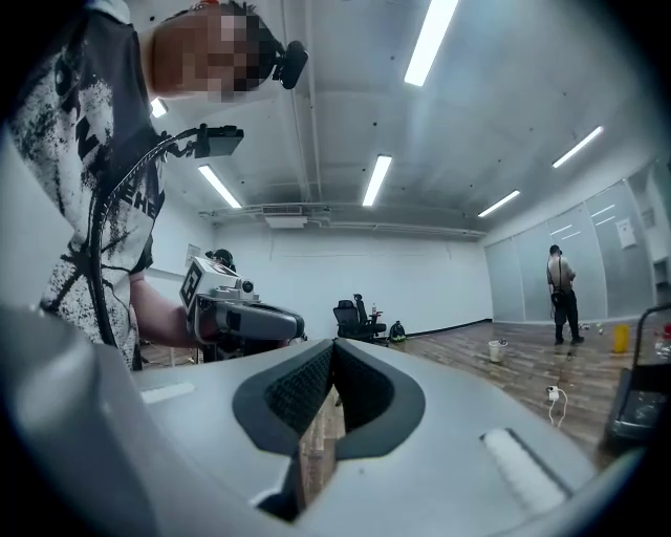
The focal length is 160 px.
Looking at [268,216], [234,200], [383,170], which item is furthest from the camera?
[268,216]

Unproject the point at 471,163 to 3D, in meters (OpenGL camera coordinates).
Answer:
(3.153, 2.350, -2.653)

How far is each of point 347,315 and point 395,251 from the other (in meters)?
2.324

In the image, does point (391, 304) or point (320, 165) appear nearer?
point (320, 165)

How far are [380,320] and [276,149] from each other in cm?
450.2

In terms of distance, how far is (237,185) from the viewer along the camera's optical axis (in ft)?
10.440

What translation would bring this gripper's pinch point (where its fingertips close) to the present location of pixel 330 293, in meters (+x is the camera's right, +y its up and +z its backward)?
(-0.147, -0.721, -3.940)

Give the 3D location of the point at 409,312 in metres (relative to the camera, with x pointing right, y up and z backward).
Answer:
(1.975, -1.326, -3.976)

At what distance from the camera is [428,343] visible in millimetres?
3108

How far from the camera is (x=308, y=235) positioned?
4409mm

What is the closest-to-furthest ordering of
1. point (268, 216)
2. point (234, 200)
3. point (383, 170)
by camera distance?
point (383, 170), point (234, 200), point (268, 216)

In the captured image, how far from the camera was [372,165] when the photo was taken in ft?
10.005

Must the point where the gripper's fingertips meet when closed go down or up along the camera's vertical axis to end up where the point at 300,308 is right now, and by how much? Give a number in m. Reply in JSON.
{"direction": "down", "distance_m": 1.116}

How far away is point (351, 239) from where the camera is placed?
4414mm

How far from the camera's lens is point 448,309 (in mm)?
4001

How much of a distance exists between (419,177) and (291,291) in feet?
14.230

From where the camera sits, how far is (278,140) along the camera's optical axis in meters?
2.289

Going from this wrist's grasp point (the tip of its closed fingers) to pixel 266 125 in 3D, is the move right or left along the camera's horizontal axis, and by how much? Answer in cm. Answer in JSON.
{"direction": "left", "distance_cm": 114.3}

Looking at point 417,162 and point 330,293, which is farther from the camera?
point 330,293

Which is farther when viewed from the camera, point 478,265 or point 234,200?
point 478,265

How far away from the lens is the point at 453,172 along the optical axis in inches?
119.67

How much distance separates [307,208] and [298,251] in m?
1.200

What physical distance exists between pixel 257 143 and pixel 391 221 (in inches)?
138.67

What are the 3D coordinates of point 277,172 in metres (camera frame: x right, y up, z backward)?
(-1.281, 1.959, -3.023)

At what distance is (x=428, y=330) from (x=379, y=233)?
311.8 cm

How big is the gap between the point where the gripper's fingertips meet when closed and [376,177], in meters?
2.717

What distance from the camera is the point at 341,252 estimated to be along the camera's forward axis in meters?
4.319
